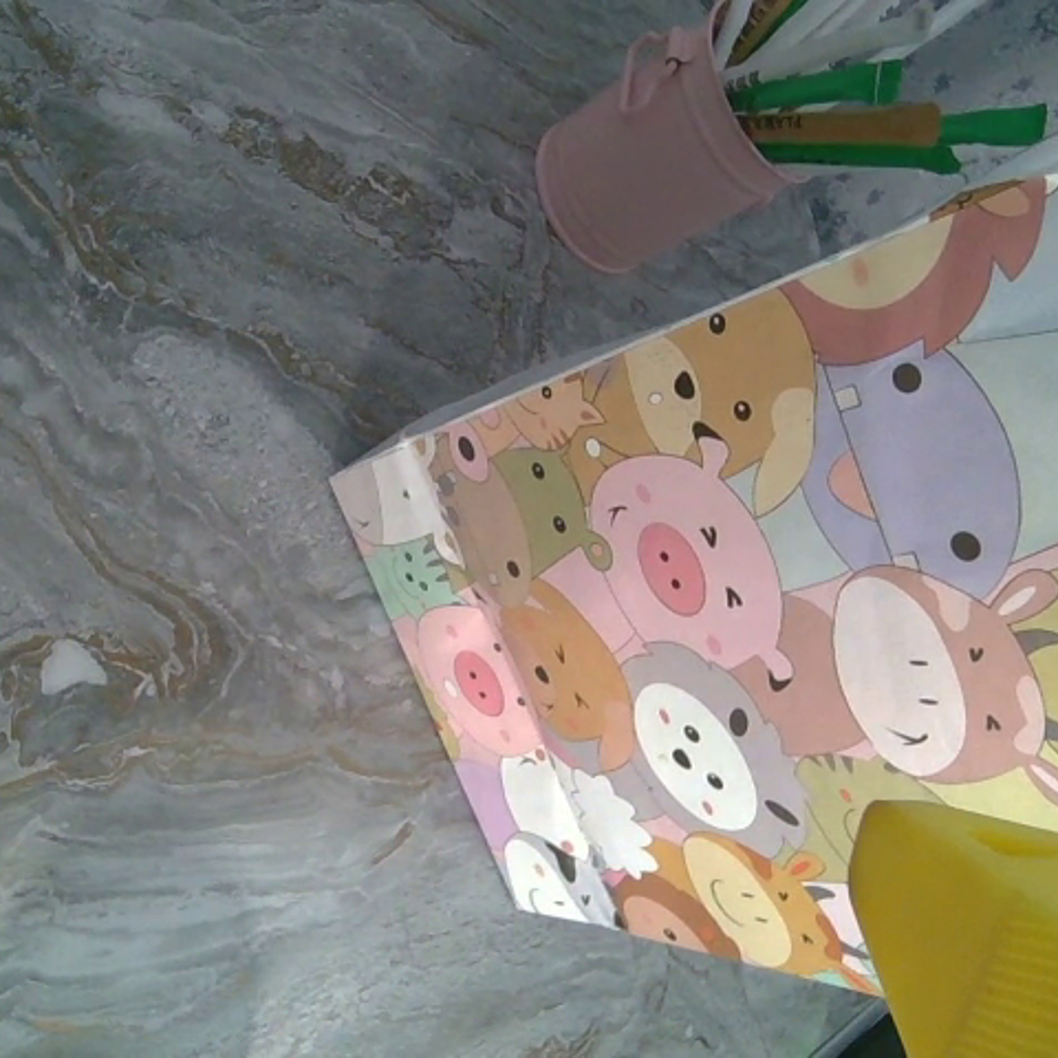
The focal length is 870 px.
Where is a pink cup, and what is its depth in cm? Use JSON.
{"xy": [651, 164], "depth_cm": 42.3}
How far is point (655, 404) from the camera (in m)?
0.228
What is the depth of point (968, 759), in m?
0.192
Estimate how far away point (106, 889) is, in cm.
28.8
